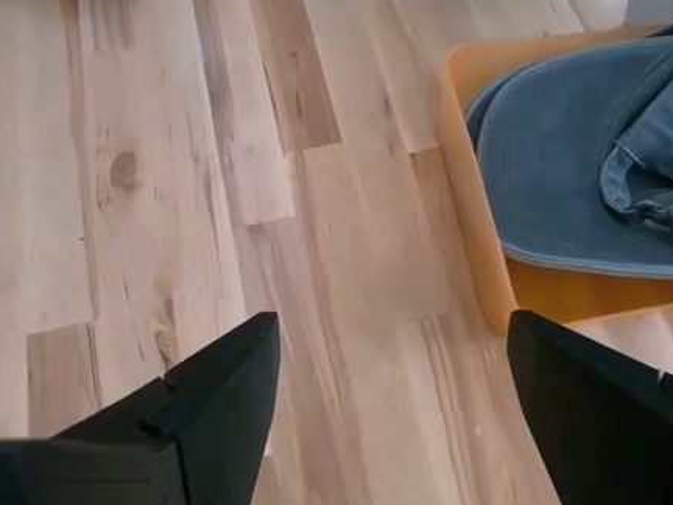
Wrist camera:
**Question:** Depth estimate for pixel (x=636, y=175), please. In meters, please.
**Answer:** 0.315

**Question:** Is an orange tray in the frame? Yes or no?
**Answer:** yes

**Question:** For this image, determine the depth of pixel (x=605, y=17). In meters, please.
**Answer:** 0.418

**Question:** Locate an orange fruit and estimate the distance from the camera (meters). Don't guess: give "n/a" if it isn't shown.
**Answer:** n/a

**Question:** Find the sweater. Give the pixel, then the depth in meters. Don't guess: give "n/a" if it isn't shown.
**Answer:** n/a

